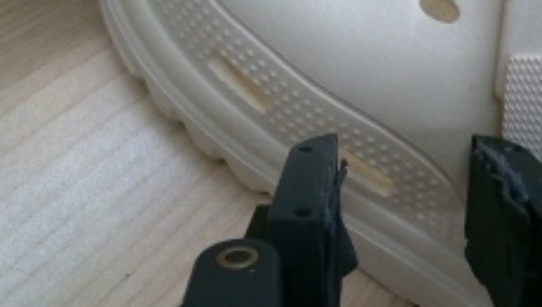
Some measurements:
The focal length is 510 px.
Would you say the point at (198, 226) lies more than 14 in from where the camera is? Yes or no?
no
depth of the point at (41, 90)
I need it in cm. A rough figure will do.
15 cm
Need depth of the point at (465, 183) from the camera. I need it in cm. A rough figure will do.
10 cm
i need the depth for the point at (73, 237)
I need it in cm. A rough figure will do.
14 cm
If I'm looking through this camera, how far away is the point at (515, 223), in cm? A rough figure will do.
7 cm
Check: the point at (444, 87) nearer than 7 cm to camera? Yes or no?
no
